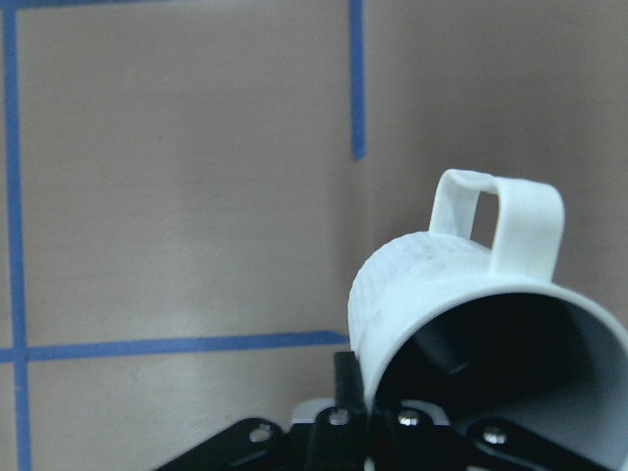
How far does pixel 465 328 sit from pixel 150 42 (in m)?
0.274

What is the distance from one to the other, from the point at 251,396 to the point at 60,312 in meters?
0.144

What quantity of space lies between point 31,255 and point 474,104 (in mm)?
322

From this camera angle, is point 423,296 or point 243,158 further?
point 243,158

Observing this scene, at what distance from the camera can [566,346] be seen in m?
0.166

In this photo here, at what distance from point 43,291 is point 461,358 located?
27.5 cm

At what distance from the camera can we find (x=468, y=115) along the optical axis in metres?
0.313

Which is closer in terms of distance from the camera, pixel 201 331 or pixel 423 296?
pixel 423 296

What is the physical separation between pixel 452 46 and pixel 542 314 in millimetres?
209

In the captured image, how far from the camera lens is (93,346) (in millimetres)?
312

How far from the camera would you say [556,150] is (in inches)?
12.36

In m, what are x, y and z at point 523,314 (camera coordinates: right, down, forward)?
(0.088, 0.034, 0.194)

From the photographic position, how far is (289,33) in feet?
1.026

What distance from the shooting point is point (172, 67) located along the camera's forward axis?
0.312 meters

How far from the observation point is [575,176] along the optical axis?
0.314 meters

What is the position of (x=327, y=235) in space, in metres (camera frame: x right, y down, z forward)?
(0.006, 0.000, 0.313)

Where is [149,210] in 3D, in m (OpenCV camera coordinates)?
(-0.116, -0.017, 0.312)

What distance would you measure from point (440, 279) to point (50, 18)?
1.054 feet

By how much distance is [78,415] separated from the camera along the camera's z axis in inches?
12.27

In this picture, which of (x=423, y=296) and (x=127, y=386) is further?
(x=127, y=386)

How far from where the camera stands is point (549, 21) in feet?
1.029
